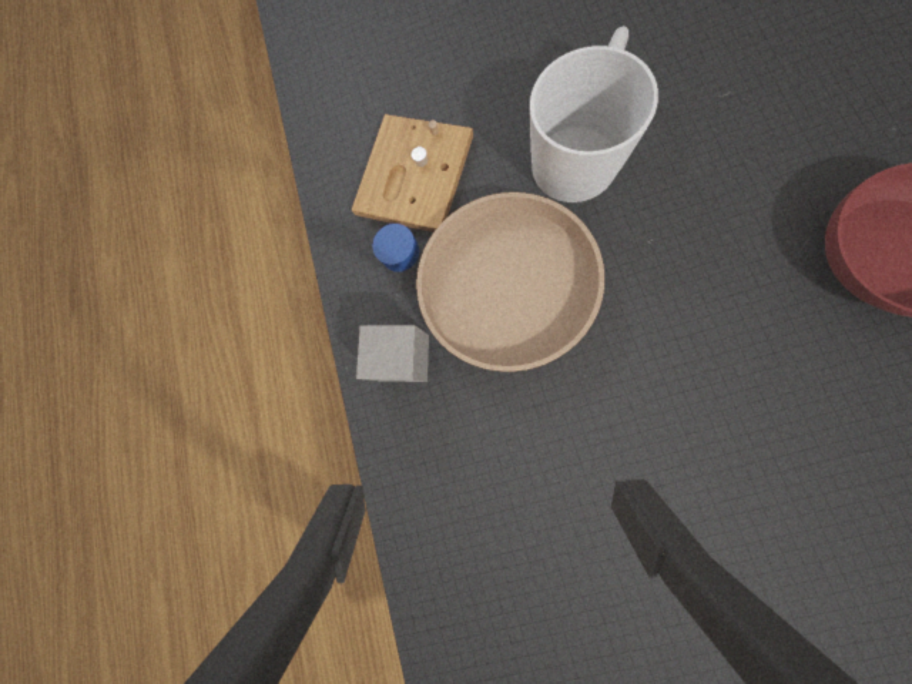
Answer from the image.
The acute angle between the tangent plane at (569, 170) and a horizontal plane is 86°.
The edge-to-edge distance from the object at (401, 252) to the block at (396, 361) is 5.7 cm.
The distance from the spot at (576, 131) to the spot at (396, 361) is 24.5 cm.
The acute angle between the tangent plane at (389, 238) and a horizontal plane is 0°.
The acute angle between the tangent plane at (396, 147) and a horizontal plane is 0°.
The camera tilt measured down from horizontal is 78°.
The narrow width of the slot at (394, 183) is 1.6 cm.
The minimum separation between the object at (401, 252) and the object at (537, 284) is 1.2 cm.
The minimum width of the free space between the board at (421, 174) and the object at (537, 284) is 0.7 cm.
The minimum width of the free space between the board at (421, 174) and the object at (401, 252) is 0.7 cm.
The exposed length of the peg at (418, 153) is 0.9 cm.
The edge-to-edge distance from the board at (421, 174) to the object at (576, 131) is 5.7 cm.
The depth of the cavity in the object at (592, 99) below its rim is 6.3 cm.
